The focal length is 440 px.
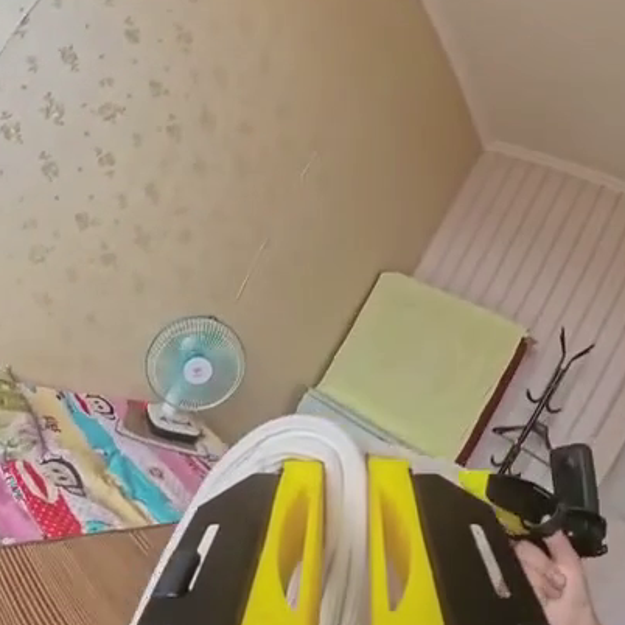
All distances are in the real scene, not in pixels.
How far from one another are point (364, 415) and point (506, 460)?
900 mm

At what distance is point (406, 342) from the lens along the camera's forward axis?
2.67 m

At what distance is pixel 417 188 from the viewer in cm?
284.7

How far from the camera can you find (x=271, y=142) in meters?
1.97

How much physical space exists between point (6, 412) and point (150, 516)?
21.83 inches

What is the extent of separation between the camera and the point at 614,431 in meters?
2.28

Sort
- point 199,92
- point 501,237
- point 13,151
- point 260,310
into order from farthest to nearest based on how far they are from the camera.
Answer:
point 501,237 > point 260,310 > point 199,92 > point 13,151

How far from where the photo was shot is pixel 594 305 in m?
2.58

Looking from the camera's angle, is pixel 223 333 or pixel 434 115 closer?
pixel 223 333

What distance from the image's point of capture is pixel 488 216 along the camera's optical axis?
3098 mm

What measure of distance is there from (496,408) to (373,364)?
0.83 meters

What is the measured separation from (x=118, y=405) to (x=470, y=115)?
2.84 metres

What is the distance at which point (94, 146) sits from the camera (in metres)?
1.43

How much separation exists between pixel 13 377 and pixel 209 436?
0.85 meters

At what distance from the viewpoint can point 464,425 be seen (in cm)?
235.7

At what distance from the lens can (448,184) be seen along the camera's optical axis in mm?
3095

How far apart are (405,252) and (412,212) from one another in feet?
0.94

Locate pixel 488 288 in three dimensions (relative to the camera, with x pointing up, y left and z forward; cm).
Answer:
(21.4, -119.0, 292.3)

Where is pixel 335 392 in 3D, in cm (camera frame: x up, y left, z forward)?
(-49.7, -13.9, 274.7)

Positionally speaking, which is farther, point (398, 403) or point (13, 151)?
point (398, 403)

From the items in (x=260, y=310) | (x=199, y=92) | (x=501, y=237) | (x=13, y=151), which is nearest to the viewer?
(x=13, y=151)

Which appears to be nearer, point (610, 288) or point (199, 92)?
point (199, 92)

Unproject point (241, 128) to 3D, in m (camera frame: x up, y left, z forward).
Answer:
(0.786, 0.297, 1.836)
